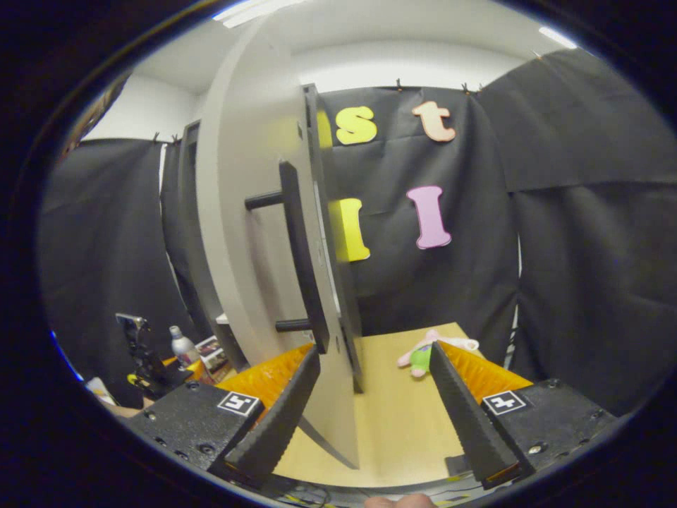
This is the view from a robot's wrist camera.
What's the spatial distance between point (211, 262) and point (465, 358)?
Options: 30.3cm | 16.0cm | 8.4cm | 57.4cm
16.0cm
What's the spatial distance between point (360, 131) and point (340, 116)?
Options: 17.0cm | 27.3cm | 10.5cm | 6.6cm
17.0cm
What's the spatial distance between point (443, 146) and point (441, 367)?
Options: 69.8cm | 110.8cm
110.8cm
